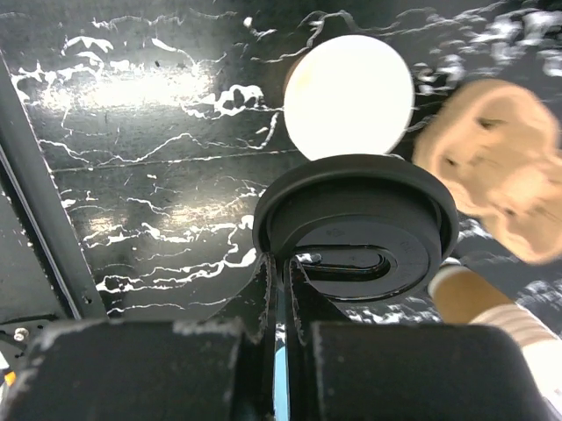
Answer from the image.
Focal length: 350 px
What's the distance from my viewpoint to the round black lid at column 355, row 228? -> 135 mm
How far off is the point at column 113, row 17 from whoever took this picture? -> 267 mm
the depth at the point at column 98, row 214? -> 342 mm
